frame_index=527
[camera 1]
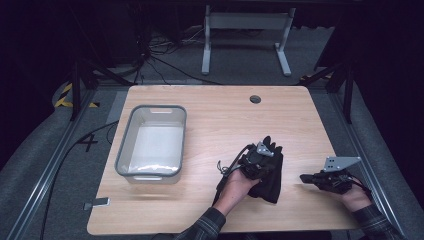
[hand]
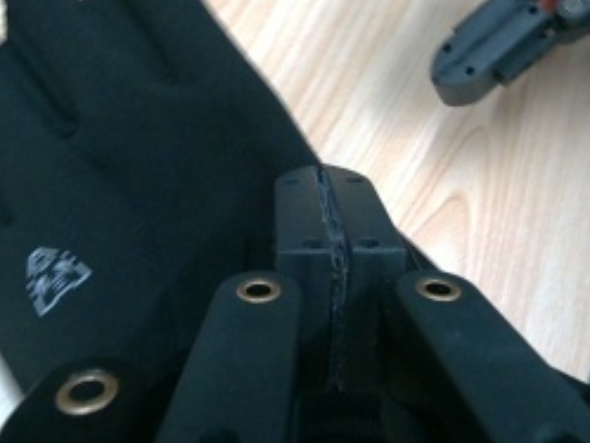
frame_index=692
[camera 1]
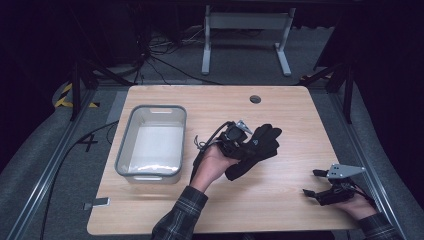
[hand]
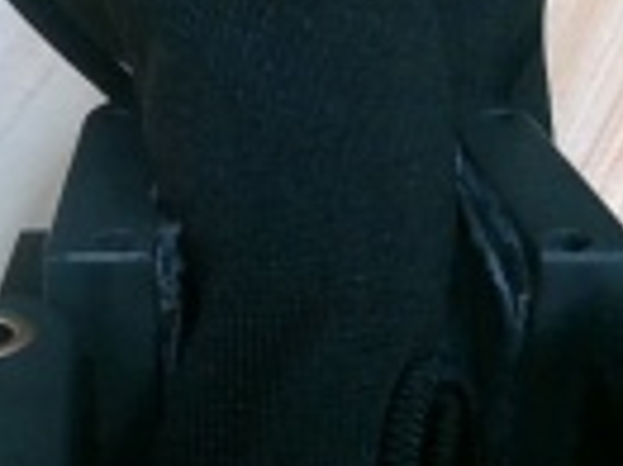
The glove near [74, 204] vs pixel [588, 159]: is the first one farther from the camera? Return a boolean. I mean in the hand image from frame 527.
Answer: False
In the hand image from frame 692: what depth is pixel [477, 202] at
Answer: 9.4 cm
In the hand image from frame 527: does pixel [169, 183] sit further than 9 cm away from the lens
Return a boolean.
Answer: True
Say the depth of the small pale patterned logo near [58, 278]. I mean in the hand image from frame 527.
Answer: 13.7 cm
